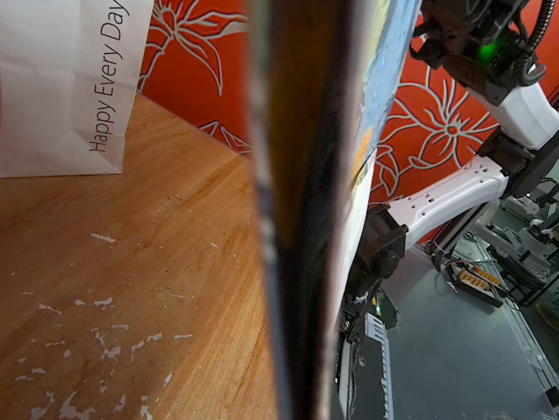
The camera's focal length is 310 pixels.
distance from camera to the spot at pixel [130, 105]? No need to be exact.
Answer: around 45 centimeters
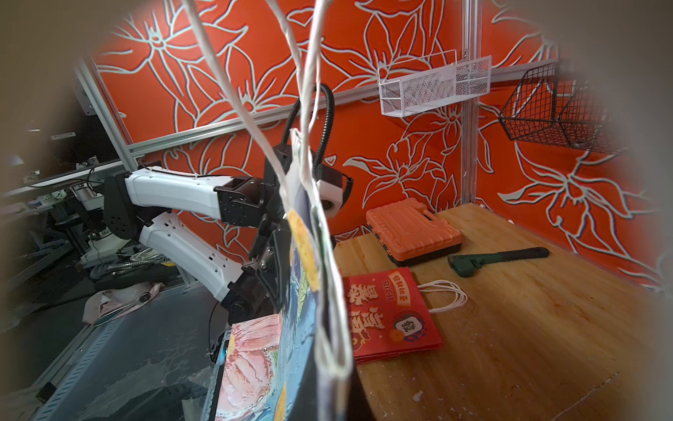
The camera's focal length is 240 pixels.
distance from camera to the spot at pixel [66, 361]? No need to be exact.
Answer: around 58 centimeters
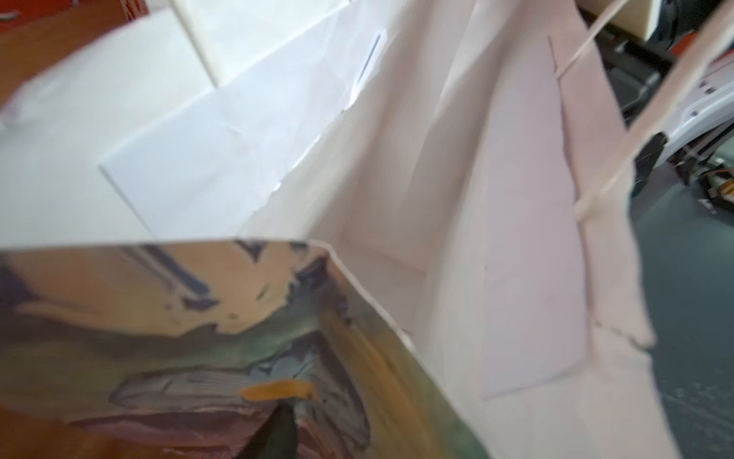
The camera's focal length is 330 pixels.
distance from camera to the spot at pixel [257, 154]? No need to be exact.
Answer: around 13 centimeters
